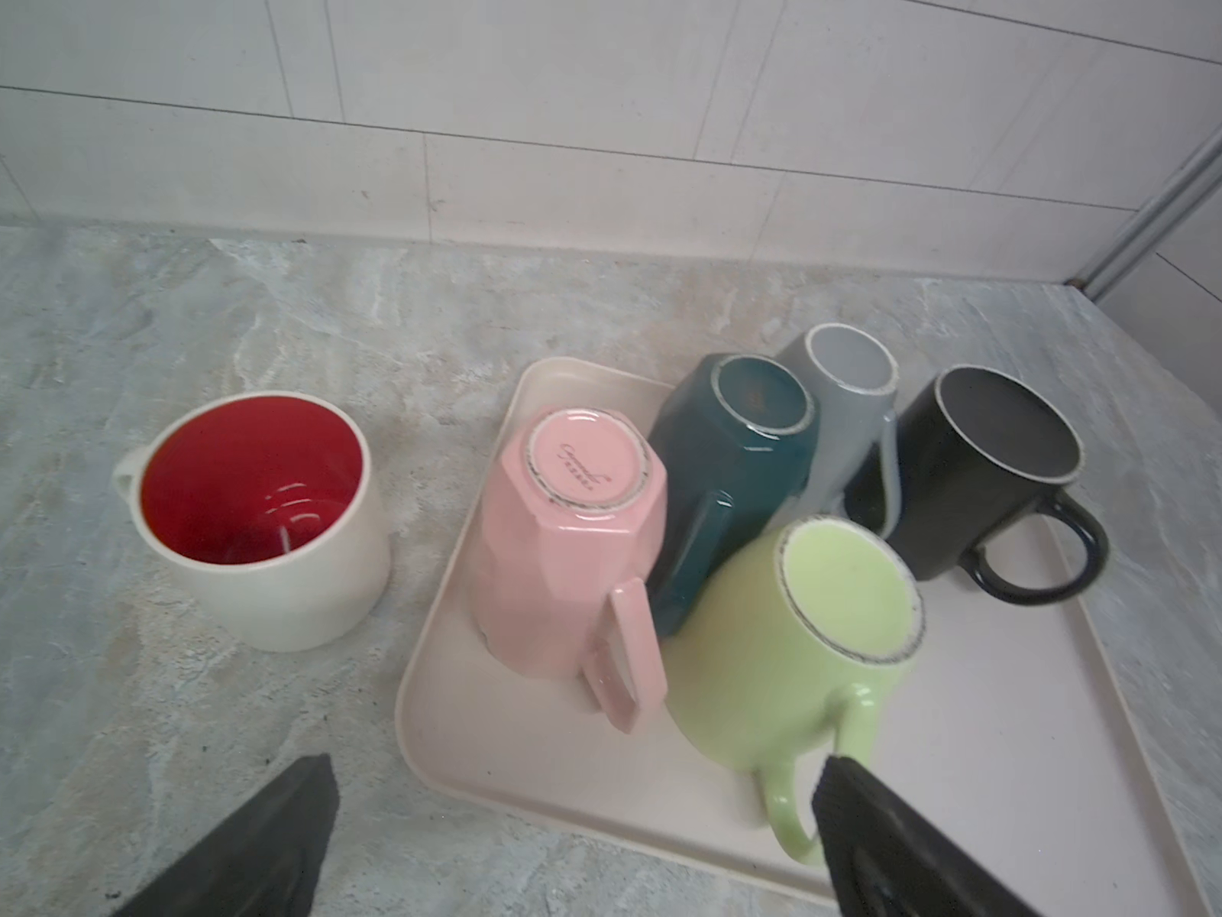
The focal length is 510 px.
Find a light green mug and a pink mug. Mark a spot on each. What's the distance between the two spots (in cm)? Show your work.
Light green mug: at (803, 659), depth ≈ 17.8 cm
Pink mug: at (564, 557), depth ≈ 18.1 cm
Gap across the image ≈ 9.0 cm
Depth gap = 18.1 - 17.8 = 0.3 cm
Distance = √(gap across the image² + depth gap²) = √(9.0² + 0.3²) = 9.0 cm
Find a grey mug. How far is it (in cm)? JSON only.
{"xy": [846, 390], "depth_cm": 25.8}
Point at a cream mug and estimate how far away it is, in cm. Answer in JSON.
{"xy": [262, 517], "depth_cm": 26.0}
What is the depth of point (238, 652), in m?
0.241
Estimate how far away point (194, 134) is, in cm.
39.0
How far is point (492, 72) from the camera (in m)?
0.393
